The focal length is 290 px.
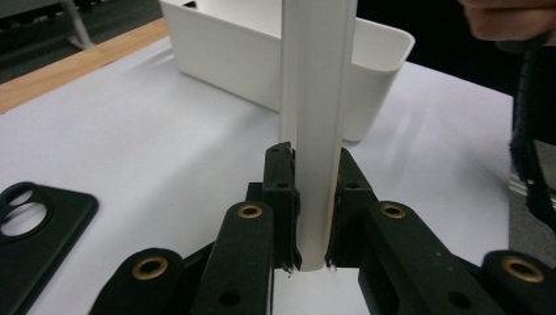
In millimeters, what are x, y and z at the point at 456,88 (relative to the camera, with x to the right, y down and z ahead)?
(257, -99, 406)

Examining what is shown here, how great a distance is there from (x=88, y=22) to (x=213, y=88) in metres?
1.963

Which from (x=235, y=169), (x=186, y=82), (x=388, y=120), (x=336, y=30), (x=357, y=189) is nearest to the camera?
(x=336, y=30)

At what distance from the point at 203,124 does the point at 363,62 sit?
19.6 centimetres

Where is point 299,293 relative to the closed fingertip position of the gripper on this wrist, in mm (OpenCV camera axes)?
(6, 90, 92)

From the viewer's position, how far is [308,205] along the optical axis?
3.06 inches

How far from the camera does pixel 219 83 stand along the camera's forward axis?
1.161 feet

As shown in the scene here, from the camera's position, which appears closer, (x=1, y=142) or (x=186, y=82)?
(x=1, y=142)

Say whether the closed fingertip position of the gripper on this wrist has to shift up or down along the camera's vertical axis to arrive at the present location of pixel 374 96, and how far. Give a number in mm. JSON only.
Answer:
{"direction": "up", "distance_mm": 64}

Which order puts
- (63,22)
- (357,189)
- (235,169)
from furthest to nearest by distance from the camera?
(63,22)
(235,169)
(357,189)

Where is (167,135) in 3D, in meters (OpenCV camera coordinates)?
(-0.119, -0.024, 0.304)

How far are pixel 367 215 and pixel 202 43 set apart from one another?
0.309 metres

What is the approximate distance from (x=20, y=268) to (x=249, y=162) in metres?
0.189

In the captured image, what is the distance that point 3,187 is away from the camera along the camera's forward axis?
9.75 inches

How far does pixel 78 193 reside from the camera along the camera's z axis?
0.237 m

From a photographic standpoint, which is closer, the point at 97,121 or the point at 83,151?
the point at 83,151

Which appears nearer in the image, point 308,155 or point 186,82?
point 308,155

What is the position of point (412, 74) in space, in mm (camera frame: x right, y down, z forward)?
(201, -126, 425)

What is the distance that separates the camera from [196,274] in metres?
0.065

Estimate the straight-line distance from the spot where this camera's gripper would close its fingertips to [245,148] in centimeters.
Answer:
19.1

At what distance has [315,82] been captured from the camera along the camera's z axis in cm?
6.1

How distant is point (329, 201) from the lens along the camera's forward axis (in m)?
0.078

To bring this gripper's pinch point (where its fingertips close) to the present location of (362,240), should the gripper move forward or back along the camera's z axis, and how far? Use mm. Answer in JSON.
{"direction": "back", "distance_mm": 33}

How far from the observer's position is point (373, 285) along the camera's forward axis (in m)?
0.071

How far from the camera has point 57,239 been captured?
210mm

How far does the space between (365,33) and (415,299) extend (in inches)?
12.53

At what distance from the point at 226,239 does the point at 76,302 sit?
19.5 centimetres
